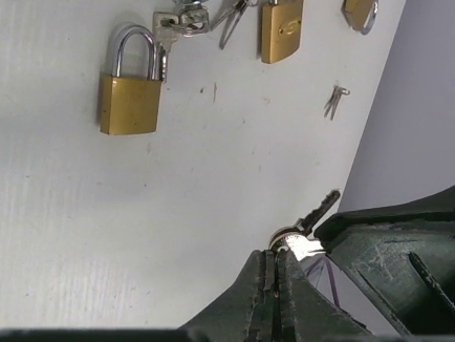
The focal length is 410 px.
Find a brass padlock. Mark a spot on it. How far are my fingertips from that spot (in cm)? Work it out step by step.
Where the fingertips would meet: at (276, 257), depth ≈ 14.9 cm
Brass padlock: at (130, 99), depth ≈ 22.5 cm
Forward = object depth - fingertip depth = 22.5 - 14.9 = 7.6 cm
Right of the fingertips ≈ -8.0 cm
Down from the fingertips ≈ -7.8 cm
Straight-line distance = √(forward² + right² + down²) = √(7.6² + (-8.0)² + (-7.8)²) = 13.5 cm
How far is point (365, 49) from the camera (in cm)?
58.7
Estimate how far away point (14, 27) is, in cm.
17.0
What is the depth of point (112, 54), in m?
0.217
